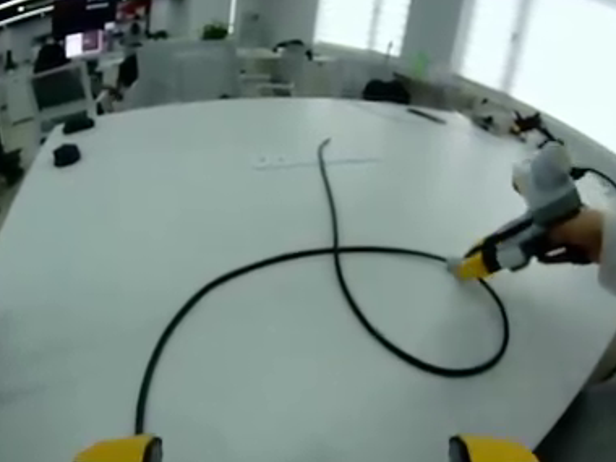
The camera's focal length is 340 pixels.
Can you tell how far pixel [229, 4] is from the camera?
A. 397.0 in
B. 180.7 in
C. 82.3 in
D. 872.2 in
B
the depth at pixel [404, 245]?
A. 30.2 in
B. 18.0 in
B
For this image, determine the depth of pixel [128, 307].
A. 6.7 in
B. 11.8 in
B
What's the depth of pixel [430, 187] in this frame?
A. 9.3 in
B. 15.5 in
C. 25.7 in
C
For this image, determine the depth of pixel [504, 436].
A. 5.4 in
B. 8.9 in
B
